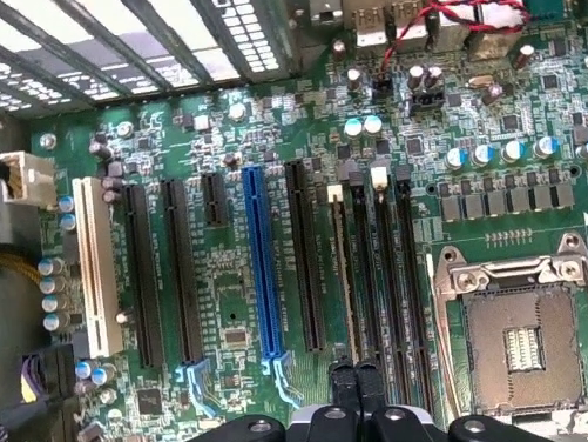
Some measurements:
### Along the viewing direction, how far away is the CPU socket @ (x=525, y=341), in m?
0.204 metres

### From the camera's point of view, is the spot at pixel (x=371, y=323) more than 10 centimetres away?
Yes

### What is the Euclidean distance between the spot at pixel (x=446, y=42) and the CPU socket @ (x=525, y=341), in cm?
14.1 centimetres

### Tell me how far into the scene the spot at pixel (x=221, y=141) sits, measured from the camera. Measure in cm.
23.3 centimetres

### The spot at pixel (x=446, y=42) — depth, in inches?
8.3 inches

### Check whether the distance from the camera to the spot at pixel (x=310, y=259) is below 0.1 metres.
No

